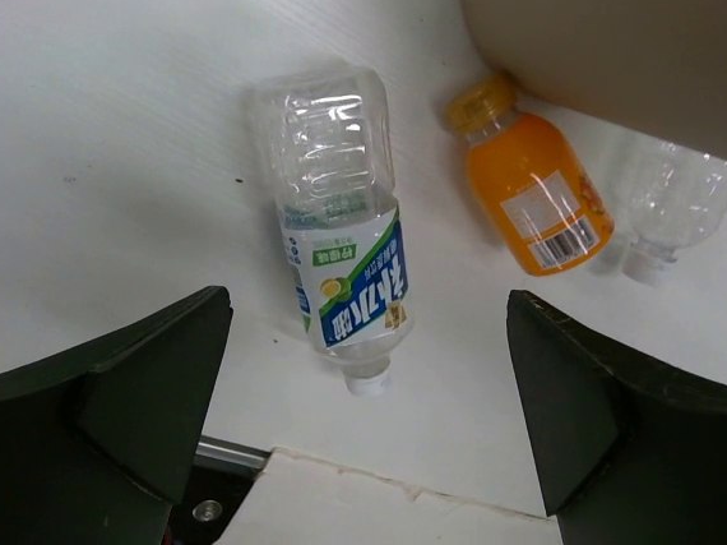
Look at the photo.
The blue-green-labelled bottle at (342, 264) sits 25.7 centimetres from the camera.
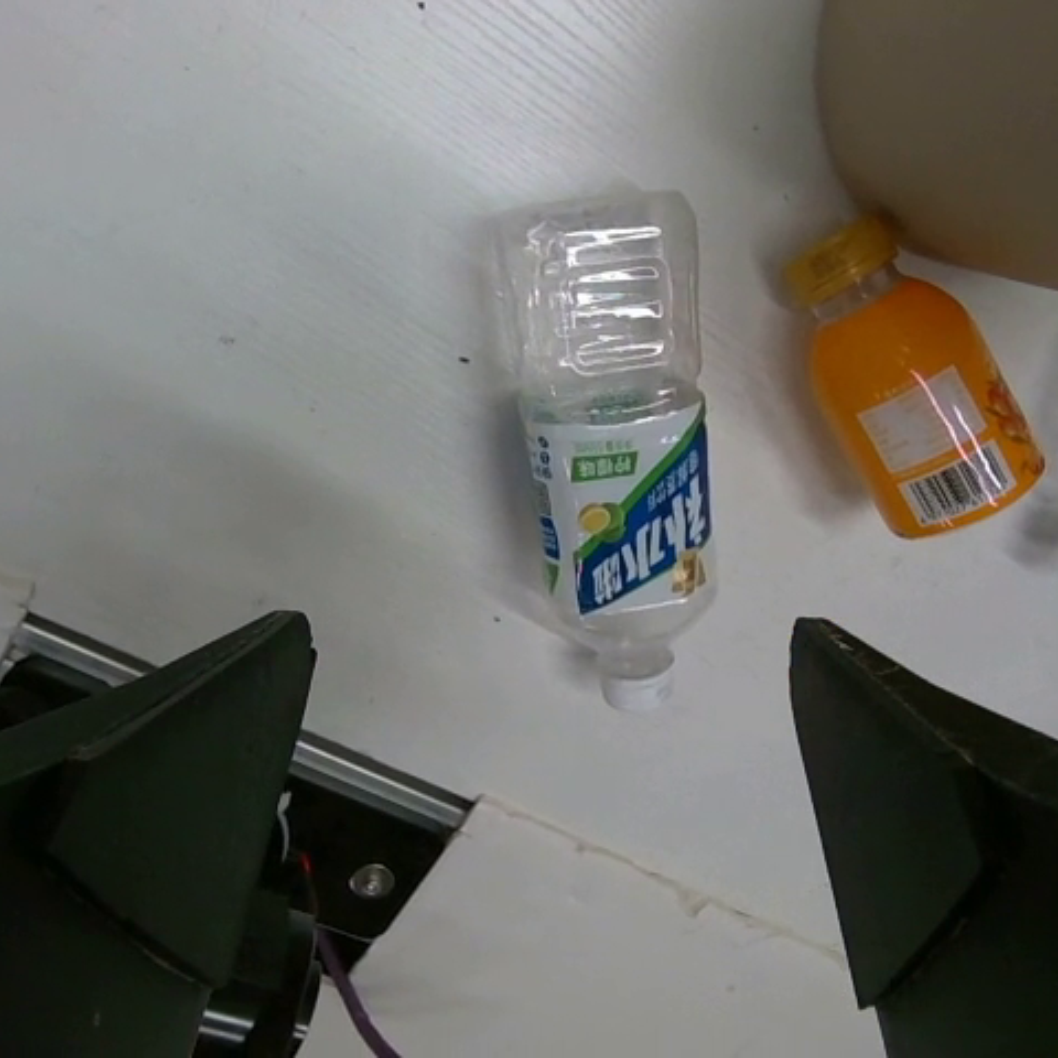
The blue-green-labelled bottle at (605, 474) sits 29.3 centimetres from the camera.
